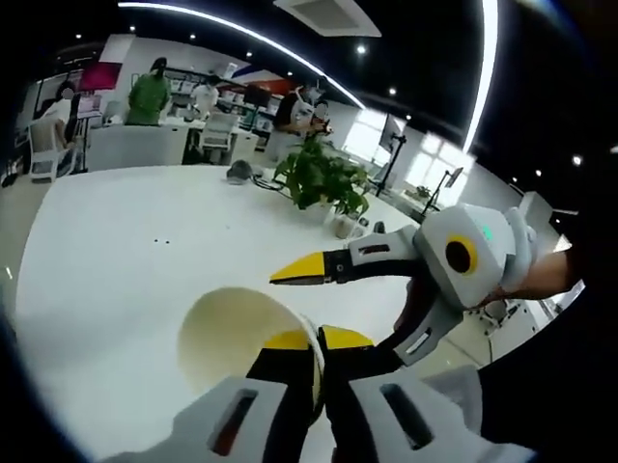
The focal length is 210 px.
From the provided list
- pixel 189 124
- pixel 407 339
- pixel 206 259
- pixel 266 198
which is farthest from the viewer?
pixel 189 124

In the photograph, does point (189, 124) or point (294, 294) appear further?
point (189, 124)

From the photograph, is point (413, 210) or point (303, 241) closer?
point (303, 241)

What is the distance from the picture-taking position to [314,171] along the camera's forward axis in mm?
711

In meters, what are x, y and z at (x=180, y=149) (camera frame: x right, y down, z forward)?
(-1.839, -1.138, 2.198)

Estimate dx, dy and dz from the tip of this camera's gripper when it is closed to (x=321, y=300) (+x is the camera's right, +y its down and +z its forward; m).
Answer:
(0.020, 0.121, 0.365)

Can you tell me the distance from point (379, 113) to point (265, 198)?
5644 millimetres

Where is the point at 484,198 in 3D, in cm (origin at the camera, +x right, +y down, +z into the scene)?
(452.2, -89.4, 397.2)

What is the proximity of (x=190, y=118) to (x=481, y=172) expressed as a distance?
6.706 metres

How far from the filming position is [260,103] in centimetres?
343.8

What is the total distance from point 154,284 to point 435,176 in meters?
5.818

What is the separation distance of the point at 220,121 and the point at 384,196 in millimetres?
3081

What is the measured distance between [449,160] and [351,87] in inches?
131.04

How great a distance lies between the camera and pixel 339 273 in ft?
0.530

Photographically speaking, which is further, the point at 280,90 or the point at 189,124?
the point at 280,90

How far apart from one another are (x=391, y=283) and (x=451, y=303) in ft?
1.982

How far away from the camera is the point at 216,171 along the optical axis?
966 mm

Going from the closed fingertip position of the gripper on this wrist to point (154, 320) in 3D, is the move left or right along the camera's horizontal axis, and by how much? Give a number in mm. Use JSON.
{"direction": "left", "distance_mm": 282}

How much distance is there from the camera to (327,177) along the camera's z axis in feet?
2.438

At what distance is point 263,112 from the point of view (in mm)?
4412

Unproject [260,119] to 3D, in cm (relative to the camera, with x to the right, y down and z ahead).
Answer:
(-135.2, -283.6, 445.9)

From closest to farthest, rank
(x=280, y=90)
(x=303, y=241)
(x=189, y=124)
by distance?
(x=303, y=241)
(x=189, y=124)
(x=280, y=90)

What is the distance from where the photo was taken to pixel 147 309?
26.4 cm

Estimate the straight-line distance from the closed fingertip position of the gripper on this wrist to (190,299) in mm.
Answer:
333

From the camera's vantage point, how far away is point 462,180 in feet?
14.034

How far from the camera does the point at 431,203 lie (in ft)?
8.992

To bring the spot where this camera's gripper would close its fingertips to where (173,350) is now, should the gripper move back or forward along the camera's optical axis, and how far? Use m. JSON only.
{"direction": "forward", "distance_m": 0.109}
